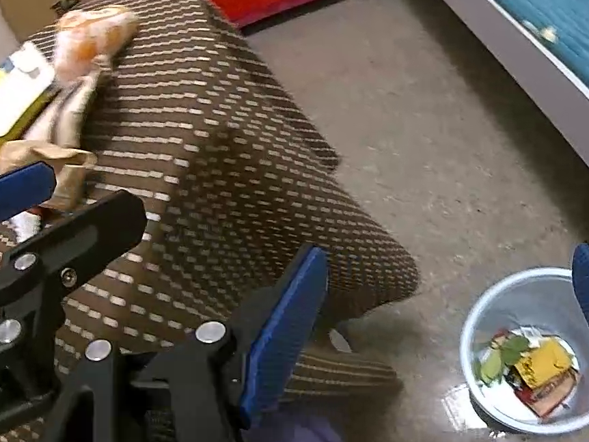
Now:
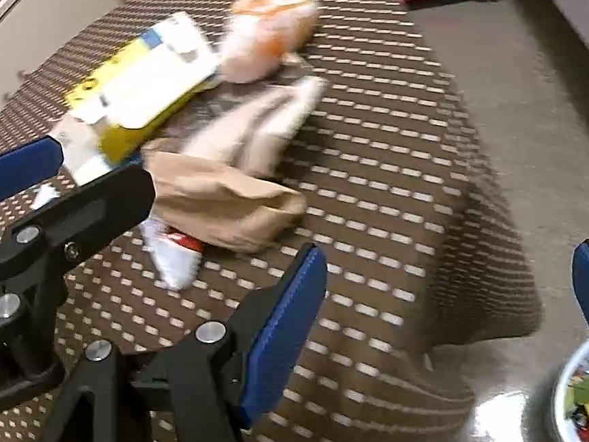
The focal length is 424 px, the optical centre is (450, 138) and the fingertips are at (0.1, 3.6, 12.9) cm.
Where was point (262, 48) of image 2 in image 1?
[76, 54]
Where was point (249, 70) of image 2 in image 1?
[71, 74]
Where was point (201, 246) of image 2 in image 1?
[41, 211]
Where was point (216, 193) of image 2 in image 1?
[33, 159]
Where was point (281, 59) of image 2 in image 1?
[91, 60]
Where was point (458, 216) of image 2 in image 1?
[221, 158]
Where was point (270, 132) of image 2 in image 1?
[69, 111]
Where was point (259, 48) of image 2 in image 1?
[74, 54]
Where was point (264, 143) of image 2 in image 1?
[67, 120]
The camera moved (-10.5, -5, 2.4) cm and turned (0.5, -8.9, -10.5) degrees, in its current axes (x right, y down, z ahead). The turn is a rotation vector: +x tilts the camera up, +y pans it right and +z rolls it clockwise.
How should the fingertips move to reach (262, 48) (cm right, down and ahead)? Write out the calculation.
In image 1: (76, 54)
Lens distortion: too large to triangulate
Estimated depth ≈ 22.3 cm
Right of the camera ≈ -10.9 cm
Down from the camera ≈ -5.2 cm
From the fingertips = (right, down, depth) - fingertips = (-10.9, -5.2, 22.3) - (0.1, 3.6, 12.9) = (-11.0, -8.8, 9.4) cm
Between the fingers? no
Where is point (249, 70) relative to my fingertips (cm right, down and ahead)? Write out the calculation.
In image 1: (71, 74)
Lens distortion: too large to triangulate
Estimated depth ≈ 22.4 cm
Right of the camera ≈ -11.7 cm
Down from the camera ≈ -3.9 cm
From the fingertips = (right, down, depth) - fingertips = (-11.7, -3.9, 22.4) - (0.1, 3.6, 12.9) = (-11.8, -7.5, 9.5) cm
Between the fingers? no
